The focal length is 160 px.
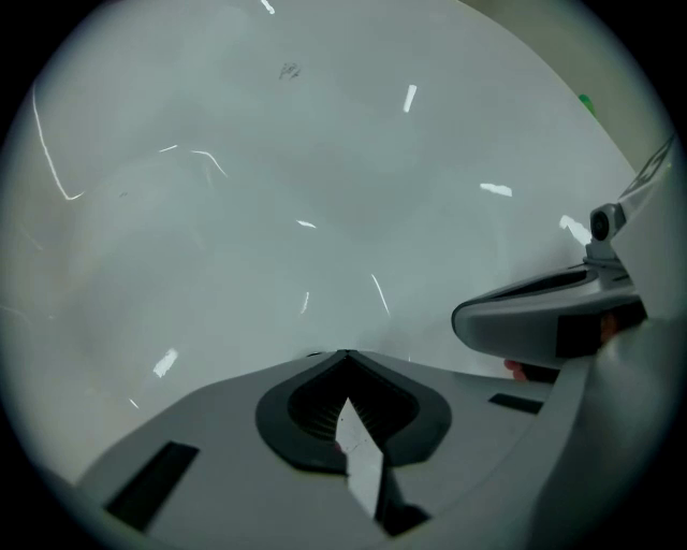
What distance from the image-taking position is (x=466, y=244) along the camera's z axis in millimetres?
188

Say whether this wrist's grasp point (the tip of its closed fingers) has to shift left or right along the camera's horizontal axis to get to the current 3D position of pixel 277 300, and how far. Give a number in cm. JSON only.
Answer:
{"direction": "left", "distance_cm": 9.2}

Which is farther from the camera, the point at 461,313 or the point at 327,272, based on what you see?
the point at 327,272

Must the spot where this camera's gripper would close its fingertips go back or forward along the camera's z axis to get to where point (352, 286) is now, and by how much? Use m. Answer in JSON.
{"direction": "forward", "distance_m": 0.111}

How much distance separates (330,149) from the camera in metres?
0.200

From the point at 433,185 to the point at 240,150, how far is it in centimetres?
33.3

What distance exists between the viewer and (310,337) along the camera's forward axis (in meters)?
0.189

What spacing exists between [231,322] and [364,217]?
228 millimetres

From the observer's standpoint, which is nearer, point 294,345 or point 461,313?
point 461,313

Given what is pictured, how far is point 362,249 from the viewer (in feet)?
0.729

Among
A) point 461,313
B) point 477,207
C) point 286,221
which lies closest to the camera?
point 461,313

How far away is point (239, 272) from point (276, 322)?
0.082 meters

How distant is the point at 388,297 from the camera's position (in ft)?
0.724

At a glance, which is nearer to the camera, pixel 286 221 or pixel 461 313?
pixel 461 313

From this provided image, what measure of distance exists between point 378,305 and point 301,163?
24.3cm

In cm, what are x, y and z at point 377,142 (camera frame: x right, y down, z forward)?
(4.3, -17.1, 17.5)

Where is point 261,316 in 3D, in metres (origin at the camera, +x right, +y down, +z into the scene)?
(-0.101, 0.053, 0.182)

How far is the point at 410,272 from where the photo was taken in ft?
0.716

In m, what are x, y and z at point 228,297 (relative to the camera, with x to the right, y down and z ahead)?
(-0.149, 0.031, 0.181)

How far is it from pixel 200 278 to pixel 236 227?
0.296 feet

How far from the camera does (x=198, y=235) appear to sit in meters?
0.187

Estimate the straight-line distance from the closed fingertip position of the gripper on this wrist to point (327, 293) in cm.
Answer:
11.1

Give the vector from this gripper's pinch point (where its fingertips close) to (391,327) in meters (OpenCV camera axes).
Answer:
(0.056, 0.020, 0.101)

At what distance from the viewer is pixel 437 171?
16.7cm

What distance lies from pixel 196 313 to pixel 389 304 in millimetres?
268

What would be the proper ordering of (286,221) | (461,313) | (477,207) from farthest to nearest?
(286,221), (477,207), (461,313)

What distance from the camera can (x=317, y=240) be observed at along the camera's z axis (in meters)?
0.223
